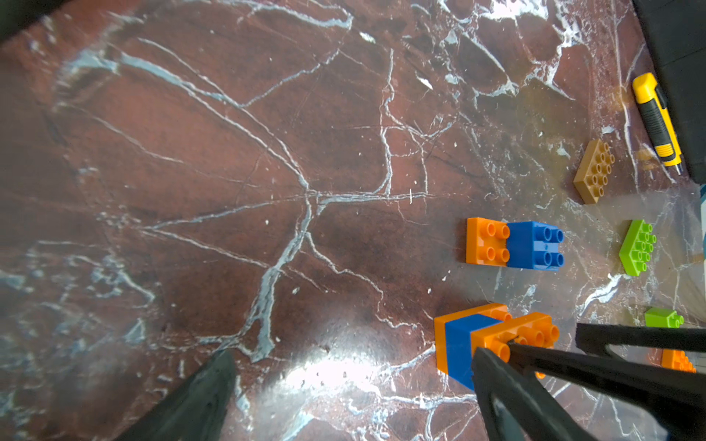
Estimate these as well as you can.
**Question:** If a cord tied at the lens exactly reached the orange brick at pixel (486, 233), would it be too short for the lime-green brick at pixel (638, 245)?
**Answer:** yes

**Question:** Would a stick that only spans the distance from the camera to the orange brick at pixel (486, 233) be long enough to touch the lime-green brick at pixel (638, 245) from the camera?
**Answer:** no

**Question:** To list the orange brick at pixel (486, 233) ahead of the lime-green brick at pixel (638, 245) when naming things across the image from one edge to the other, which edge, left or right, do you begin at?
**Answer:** left

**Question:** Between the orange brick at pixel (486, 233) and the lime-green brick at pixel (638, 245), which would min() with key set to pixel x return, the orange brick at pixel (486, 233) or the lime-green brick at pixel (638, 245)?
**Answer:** the orange brick

